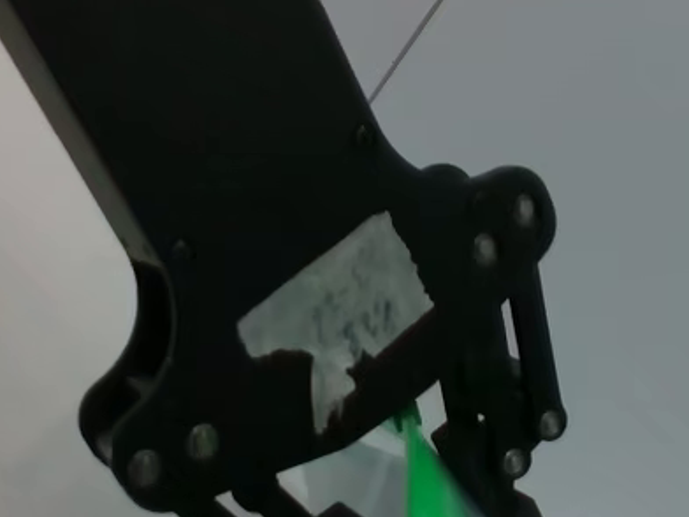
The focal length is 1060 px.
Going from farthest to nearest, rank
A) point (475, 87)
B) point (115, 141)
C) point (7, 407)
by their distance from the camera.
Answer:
point (475, 87) → point (7, 407) → point (115, 141)

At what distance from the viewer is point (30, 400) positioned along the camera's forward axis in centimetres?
37.1

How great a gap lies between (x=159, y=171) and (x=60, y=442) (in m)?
0.246

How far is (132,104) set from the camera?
14.0cm

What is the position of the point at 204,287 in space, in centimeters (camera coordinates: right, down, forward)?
(-2.0, 0.4, 14.9)

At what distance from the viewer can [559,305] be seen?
1.556 ft

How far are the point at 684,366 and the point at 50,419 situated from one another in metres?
0.248

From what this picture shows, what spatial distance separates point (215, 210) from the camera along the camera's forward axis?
14.8 centimetres

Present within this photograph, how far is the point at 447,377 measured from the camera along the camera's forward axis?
0.570 feet

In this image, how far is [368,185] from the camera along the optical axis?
159 millimetres

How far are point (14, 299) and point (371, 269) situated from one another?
0.280 m

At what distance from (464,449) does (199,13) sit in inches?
3.29

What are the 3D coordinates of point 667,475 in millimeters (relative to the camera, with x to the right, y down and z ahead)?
(129, 87, 432)

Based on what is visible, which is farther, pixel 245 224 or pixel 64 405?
pixel 64 405

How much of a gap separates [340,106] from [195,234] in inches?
1.10

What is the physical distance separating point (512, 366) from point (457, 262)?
0.074 ft

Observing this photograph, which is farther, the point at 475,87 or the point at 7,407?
the point at 475,87

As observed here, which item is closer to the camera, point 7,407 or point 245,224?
point 245,224

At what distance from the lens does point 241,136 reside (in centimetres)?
14.8

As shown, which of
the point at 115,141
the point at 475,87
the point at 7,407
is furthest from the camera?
the point at 475,87

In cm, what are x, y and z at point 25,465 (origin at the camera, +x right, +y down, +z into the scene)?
(-10.6, 6.9, 34.7)

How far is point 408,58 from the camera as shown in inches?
21.54

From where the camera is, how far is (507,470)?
0.587 feet
